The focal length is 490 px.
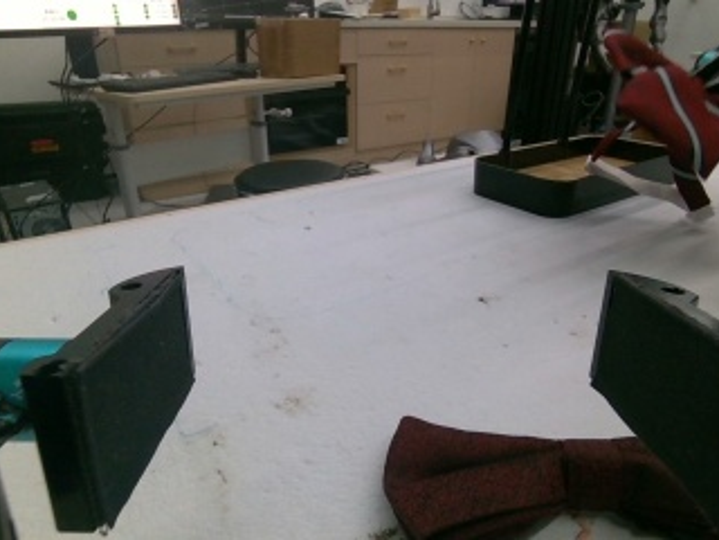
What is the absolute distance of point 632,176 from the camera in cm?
39.1

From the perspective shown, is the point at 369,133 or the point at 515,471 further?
the point at 369,133

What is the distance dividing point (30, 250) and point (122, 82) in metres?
1.252

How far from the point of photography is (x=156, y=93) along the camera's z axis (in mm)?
1284

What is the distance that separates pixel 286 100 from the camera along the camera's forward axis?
2685mm

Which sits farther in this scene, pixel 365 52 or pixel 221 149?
pixel 365 52

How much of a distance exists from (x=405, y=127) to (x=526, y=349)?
3.104 metres

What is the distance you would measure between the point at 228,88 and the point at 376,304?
1.315m

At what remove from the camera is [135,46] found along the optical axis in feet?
7.109

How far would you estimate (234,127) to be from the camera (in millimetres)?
1996

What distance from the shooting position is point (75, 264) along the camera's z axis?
1.049ft

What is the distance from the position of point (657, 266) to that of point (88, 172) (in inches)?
99.44

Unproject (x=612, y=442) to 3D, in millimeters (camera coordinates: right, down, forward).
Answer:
(78, 53, 153)

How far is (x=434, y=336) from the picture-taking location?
9.55 inches

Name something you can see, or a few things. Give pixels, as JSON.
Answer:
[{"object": "monitor", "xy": [77, 16]}]

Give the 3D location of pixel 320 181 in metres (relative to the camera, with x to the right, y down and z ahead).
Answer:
(-0.105, -0.235, 1.289)

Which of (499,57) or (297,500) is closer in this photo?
(297,500)

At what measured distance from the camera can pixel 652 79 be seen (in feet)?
0.889
